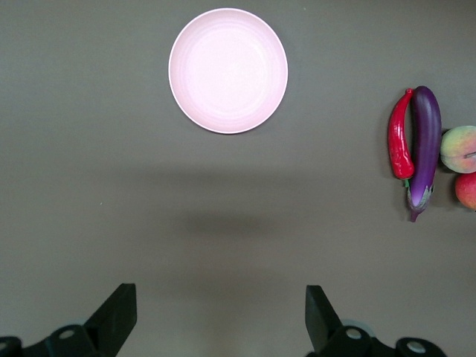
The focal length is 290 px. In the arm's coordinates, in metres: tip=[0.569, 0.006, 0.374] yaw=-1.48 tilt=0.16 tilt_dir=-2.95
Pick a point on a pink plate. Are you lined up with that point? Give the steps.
Pink plate: pixel (228, 63)
Where the gripper would land: (231, 166)
Error right in the picture: about 0.001 m
Error up in the picture: about 0.178 m
Picture right, in the arm's axes = (cos(yaw), sin(yaw)) = (cos(-1.48), sin(-1.48)) = (0.091, -0.996)
Picture up, in the arm's axes = (-sin(yaw), cos(yaw)) = (0.996, 0.091)
Move = error right * picture right + error up * picture up = 0.001 * (0.091, -0.996) + 0.178 * (0.996, 0.091) = (0.177, 0.015) m
New position = tip + move = (0.569, 0.006) + (0.177, 0.015) = (0.746, 0.021) m
Length of the move = sqrt(0.177^2 + 0.015^2) = 0.178 m
Lined up (within 0.02 m)? 0.178 >= 0.02, so no
